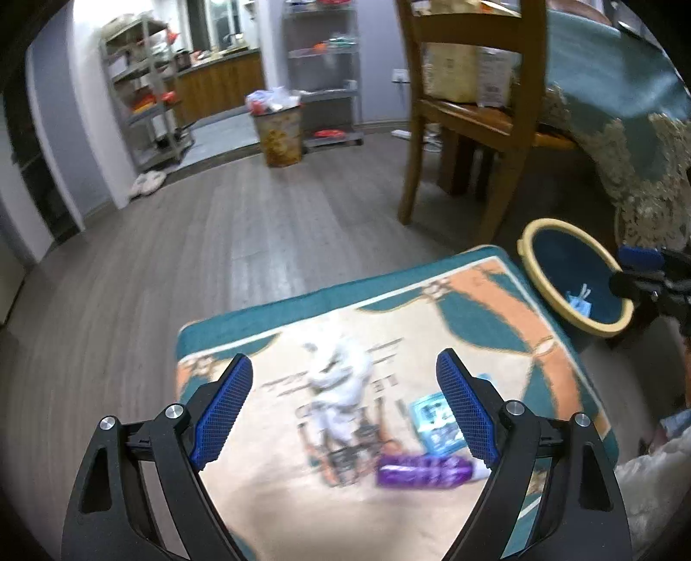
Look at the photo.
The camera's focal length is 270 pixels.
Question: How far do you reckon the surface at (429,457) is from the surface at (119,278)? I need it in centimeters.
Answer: 112.5 centimeters

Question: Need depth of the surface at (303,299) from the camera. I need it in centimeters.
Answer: 34.4 centimeters

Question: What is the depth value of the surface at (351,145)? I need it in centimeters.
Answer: 131.6 centimeters

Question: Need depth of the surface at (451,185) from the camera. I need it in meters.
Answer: 0.902 meters

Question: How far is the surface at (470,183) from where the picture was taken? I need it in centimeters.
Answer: 93.0 centimeters

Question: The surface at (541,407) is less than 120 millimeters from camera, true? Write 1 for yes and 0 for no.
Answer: 0

